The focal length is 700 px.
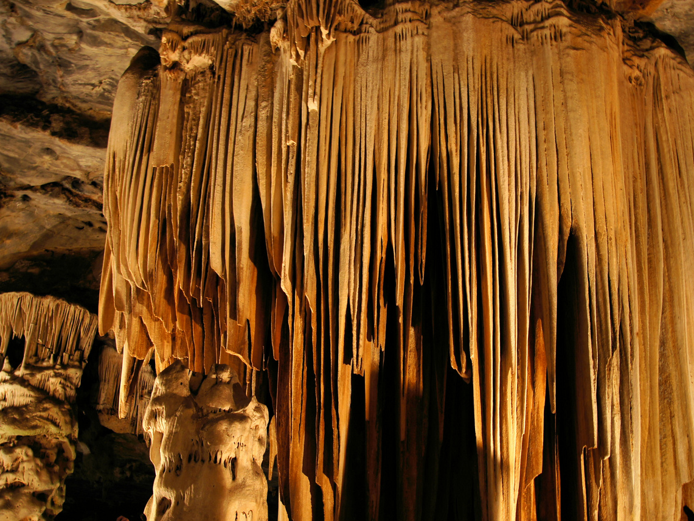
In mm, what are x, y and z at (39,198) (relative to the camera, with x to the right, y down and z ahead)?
(-2429, -492, 5559)

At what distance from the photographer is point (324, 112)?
10.8ft

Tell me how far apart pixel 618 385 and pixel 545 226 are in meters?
0.77

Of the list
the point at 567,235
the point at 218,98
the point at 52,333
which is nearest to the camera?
the point at 567,235

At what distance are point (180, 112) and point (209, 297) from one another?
972 mm

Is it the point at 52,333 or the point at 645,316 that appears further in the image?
the point at 52,333

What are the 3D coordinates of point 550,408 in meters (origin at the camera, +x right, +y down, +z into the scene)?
(0.89, 0.65, 3.02)

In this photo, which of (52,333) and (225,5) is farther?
(52,333)

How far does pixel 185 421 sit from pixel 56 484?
3955 millimetres

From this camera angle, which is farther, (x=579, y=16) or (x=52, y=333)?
(x=52, y=333)

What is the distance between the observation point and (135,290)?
147 inches

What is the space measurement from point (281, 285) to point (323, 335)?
1.04 ft

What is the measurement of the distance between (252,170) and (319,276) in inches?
24.8

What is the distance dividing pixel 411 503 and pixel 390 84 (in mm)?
2076

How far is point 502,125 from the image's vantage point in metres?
3.15

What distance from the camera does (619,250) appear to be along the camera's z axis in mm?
3138

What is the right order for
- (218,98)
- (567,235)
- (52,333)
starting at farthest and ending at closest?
(52,333) → (218,98) → (567,235)

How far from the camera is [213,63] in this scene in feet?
11.9

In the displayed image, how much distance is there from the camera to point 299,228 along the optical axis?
130 inches

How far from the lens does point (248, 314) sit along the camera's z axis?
11.5 feet

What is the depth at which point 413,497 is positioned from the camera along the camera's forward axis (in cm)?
353

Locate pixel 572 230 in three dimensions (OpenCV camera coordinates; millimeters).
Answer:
(1011, -132, 3101)

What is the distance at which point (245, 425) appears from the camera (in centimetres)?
280
